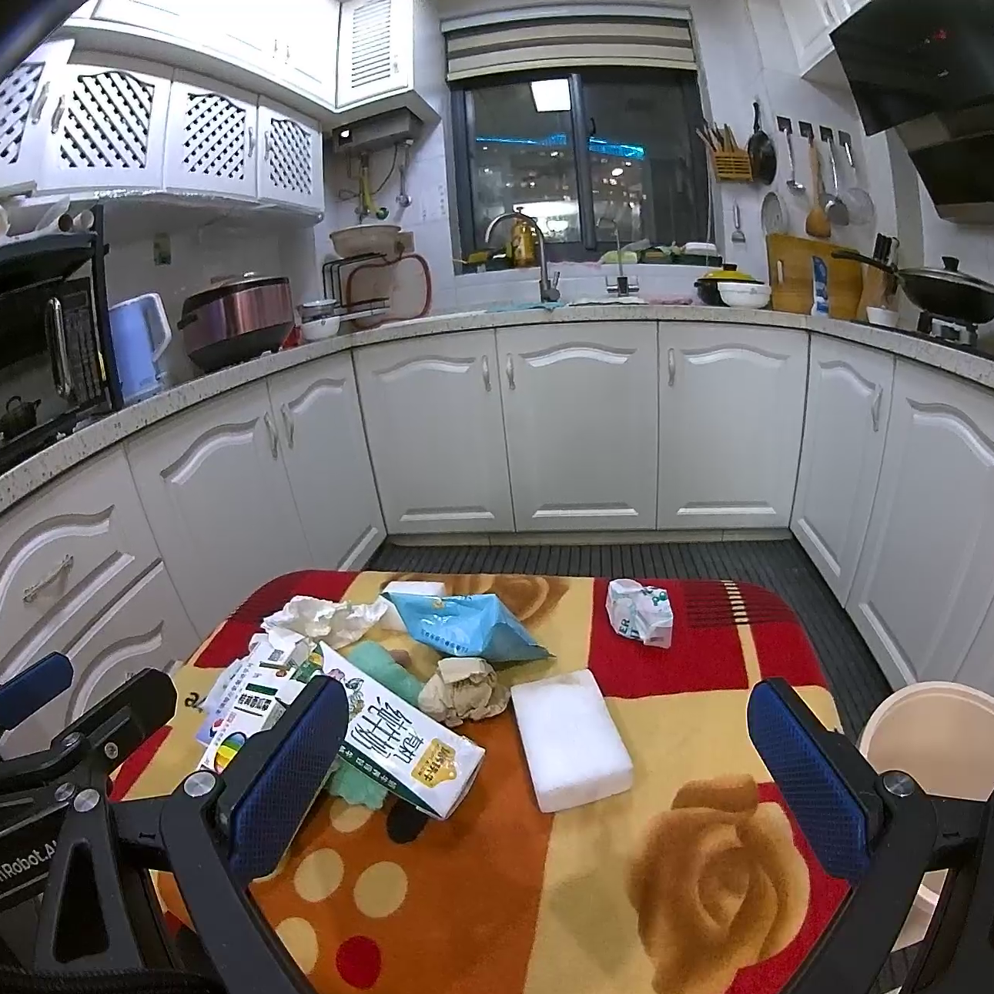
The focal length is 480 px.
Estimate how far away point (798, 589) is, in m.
1.220
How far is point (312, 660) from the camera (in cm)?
25.2
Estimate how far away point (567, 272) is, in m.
1.564
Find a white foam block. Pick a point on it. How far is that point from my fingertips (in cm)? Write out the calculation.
Where the fingertips would meet: at (544, 678), depth: about 12.9 cm
White foam block: at (577, 755), depth: about 25.4 cm
Forward = object depth - fingertip depth = 25.4 - 12.9 = 12.5 cm
Right of the fingertips: about 2.0 cm
Down from the fingertips: about 8.3 cm
Total distance = sqrt(forward^2 + right^2 + down^2) = sqrt(12.5^2 + 2.0^2 + 8.3^2) = 15.1 cm
